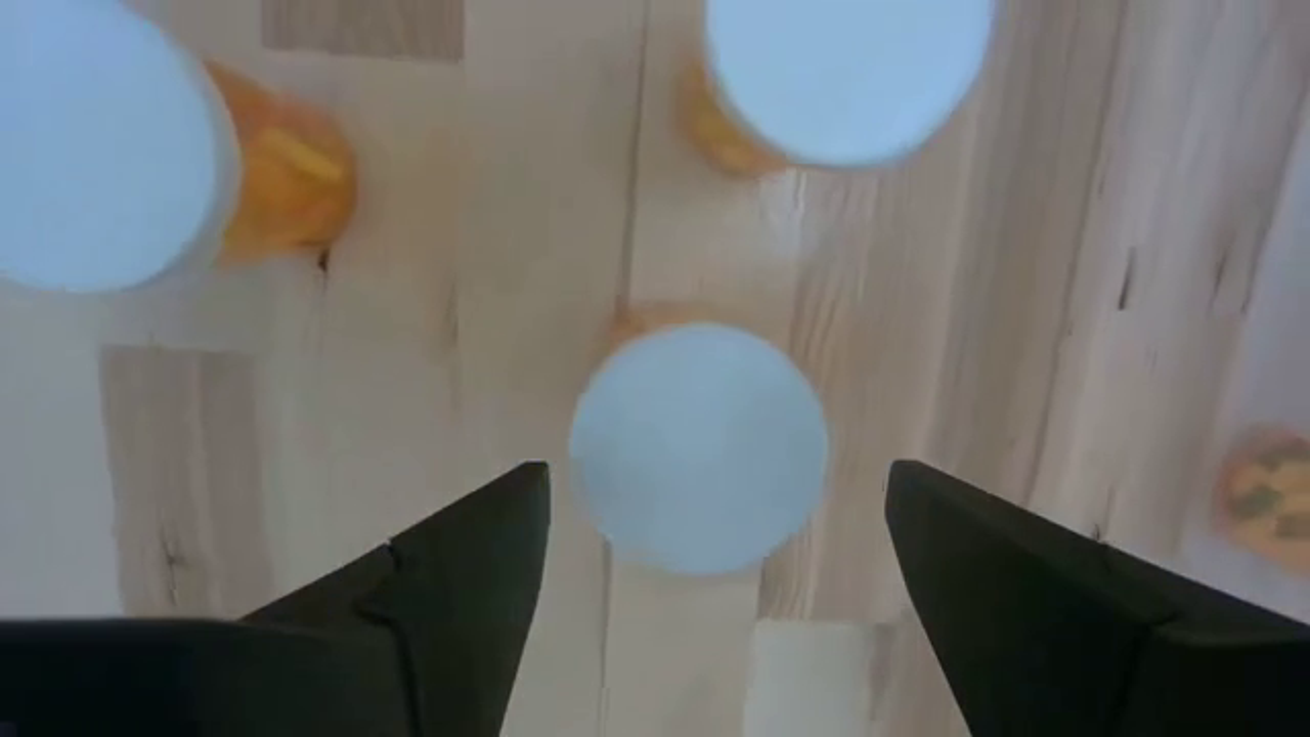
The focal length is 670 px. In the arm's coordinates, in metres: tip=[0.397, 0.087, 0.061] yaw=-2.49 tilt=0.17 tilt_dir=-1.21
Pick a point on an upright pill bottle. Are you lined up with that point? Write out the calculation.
Upright pill bottle: at (699, 445)
Spot straight below the gripper: (717, 472)
Error right in the picture ≈ -0.004 m
Error up in the picture ≈ 0.005 m
Picture right, in the arm's axes = (cos(yaw), sin(yaw)) = (cos(-2.49), sin(-2.49)) = (-0.795, -0.606)
Picture up, in the arm's axes = (-sin(yaw), cos(yaw)) = (0.606, -0.795)
Move = error right × picture right + error up × picture up = -0.004 × (-0.795, -0.606) + 0.005 × (0.606, -0.795) = (0.006, -0.002) m
Target = tip + move = (0.397, 0.087) + (0.006, -0.002) = (0.403, 0.085) m
Length of the move = √(0.006² + (-0.002)²) = 0.006 m
Lined up (within 0.02 m)? 0.006 < 0.02, so yes
